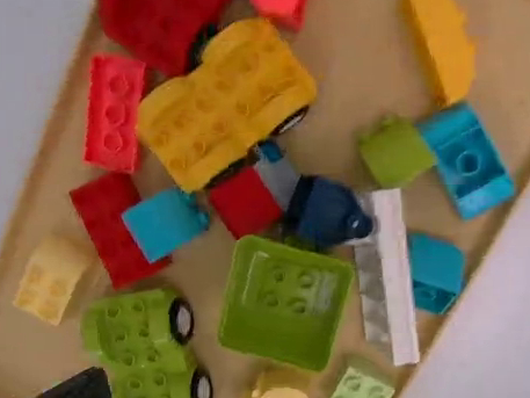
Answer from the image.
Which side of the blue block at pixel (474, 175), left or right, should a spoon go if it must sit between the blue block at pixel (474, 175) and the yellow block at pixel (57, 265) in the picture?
left

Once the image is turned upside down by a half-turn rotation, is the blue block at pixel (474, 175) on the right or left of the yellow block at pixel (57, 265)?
left

